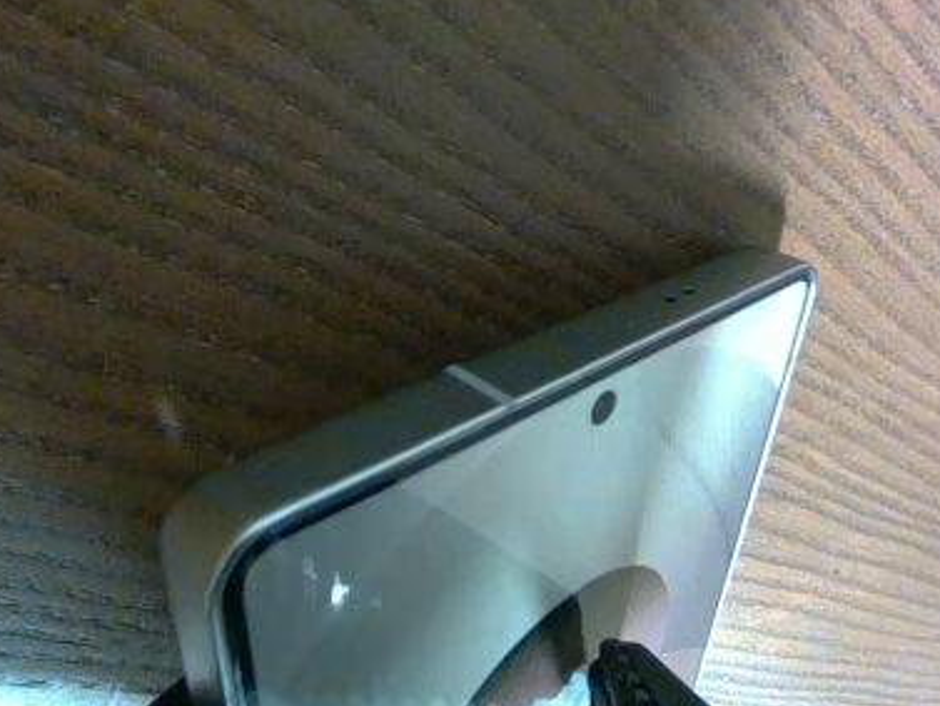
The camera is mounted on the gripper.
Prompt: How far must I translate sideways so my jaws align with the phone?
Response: 0.7 centimeters to the right

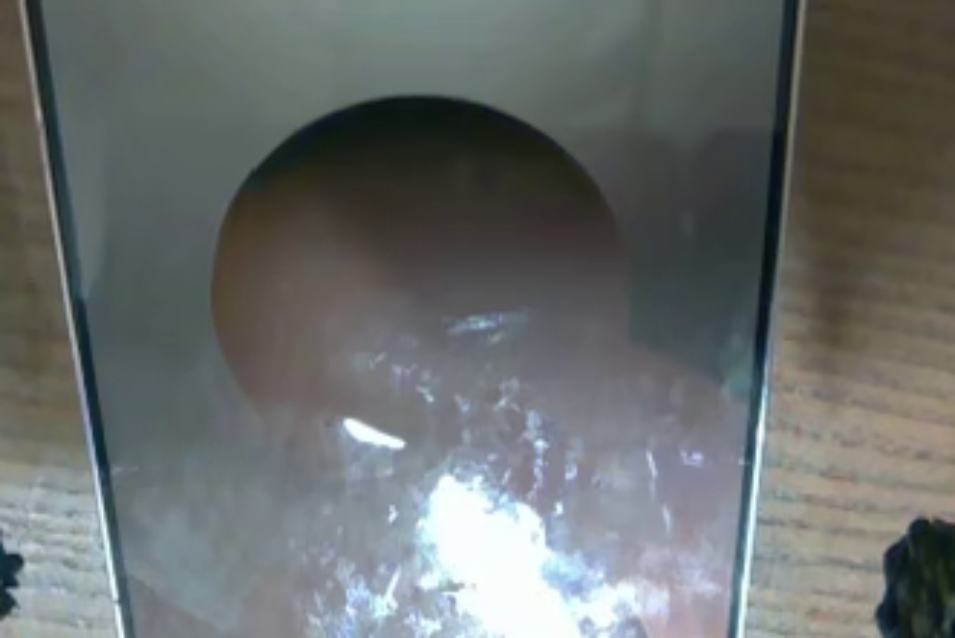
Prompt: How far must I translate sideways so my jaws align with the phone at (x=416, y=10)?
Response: 0.2 centimeters to the left

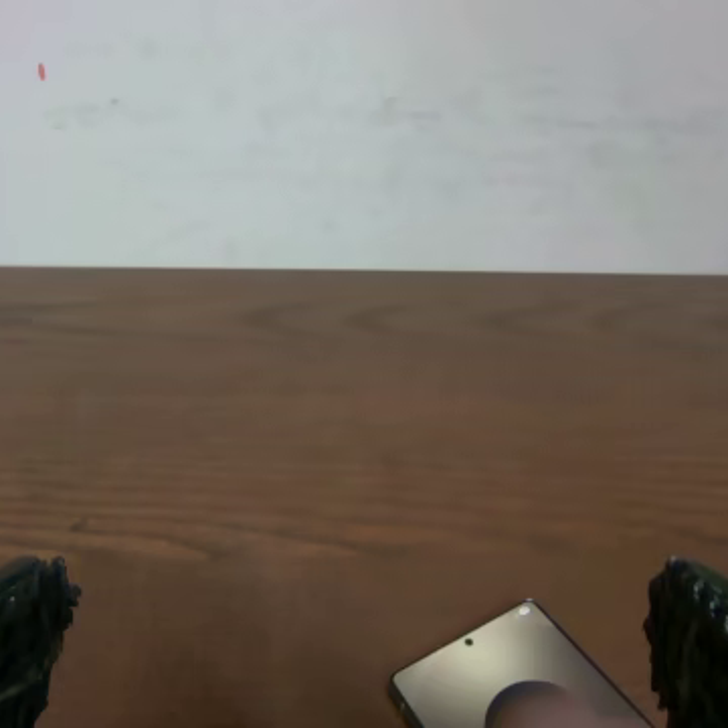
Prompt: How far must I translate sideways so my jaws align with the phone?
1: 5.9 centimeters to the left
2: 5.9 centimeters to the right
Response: 2: 5.9 centimeters to the right

